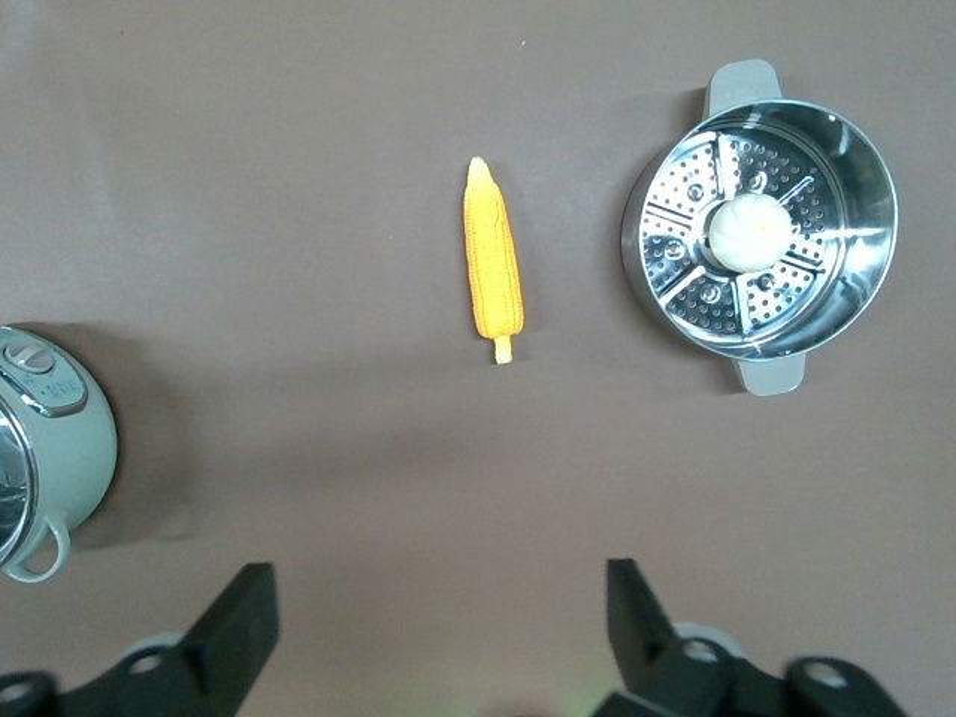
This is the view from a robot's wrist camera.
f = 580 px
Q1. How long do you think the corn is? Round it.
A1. 21 centimeters

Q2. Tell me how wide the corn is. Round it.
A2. 5 centimeters

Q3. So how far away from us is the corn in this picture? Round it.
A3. 59 centimeters

